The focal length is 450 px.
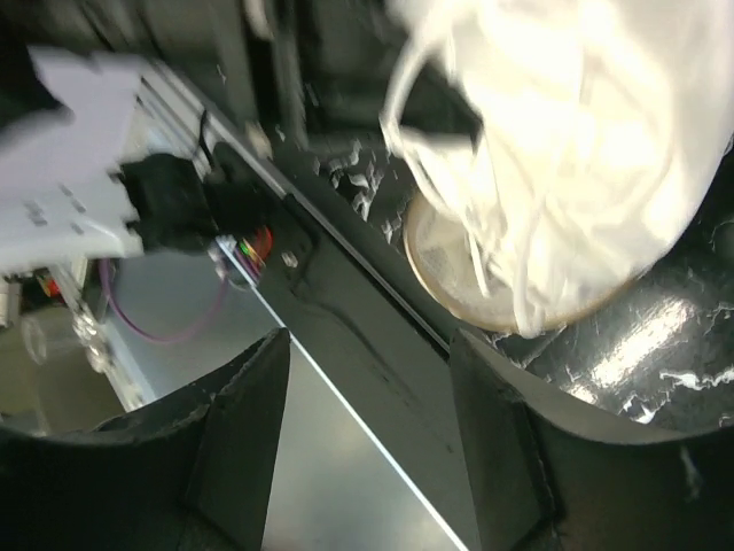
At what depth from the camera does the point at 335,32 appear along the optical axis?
0.170 m

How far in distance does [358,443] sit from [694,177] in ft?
1.309

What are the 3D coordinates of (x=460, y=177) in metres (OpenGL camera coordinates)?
(0.041, 0.047, -0.207)

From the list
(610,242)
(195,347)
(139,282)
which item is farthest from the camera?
(139,282)

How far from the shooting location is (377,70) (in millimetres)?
180

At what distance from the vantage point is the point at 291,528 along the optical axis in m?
0.557

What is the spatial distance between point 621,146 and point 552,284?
57mm

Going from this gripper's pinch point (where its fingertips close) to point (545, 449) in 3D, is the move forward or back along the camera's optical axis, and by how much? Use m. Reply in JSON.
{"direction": "back", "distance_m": 0.083}

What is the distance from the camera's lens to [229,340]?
58.6 cm

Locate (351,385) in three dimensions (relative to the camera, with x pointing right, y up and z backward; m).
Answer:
(-0.020, -0.107, -0.458)

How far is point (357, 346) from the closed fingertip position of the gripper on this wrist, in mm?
301

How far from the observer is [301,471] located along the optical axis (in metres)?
0.531

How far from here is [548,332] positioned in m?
0.332

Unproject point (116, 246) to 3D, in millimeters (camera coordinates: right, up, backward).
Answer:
(-217, 29, -380)

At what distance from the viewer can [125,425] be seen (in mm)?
73

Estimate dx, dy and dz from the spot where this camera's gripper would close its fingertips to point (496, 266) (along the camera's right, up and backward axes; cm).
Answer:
(5.9, 2.6, -5.7)

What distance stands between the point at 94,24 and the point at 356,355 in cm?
34.0

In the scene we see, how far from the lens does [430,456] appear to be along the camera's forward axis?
0.409 metres

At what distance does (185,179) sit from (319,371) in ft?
0.771

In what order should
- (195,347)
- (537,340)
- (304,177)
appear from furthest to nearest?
(195,347), (304,177), (537,340)

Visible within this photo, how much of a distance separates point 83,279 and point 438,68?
91.5 cm

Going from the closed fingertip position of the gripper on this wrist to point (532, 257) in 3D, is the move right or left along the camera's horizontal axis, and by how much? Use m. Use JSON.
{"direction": "right", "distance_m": 0.069}

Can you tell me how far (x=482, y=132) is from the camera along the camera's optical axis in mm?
196

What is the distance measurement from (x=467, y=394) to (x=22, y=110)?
21.7 cm

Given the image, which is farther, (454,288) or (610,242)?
(454,288)

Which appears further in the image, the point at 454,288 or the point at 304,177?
the point at 304,177

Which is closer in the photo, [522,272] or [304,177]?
[522,272]
